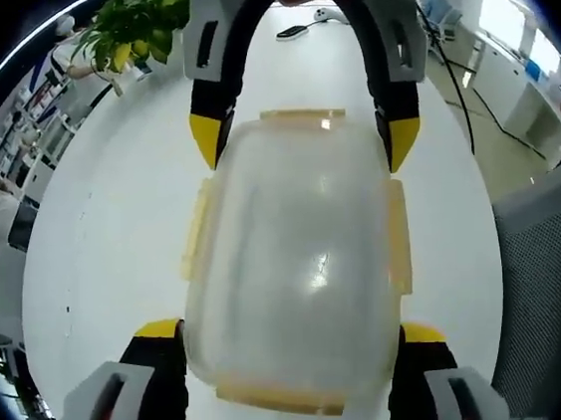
> Please report the distance between the lens and point x=455, y=163. Tell me briefly.
The z-distance from the camera to point x=455, y=163 is 0.185 meters.
> I'm trying to tell which is farther from the camera, point x=386, y=145 or point x=324, y=47. Tell me briefly.
Of the two, point x=386, y=145 and point x=324, y=47, the farther is point x=324, y=47.
> I need to know: is point x=158, y=217 over 0.09 meters from the camera?
Yes
> Tell which is farther away: point x=406, y=188 or point x=251, y=62. Tell me briefly.
Comparing point x=251, y=62 and point x=406, y=188, the more distant object is point x=251, y=62.
> What's the z-distance of point x=458, y=311 from the camera? Tell me briefly.
From the viewpoint of this photo, point x=458, y=311 is 0.121 meters away.
> Estimate the true distance between point x=455, y=163 and point x=158, y=217. Tell me briefly.
The segment joining point x=455, y=163 and point x=158, y=217 has a length of 0.360 meters.
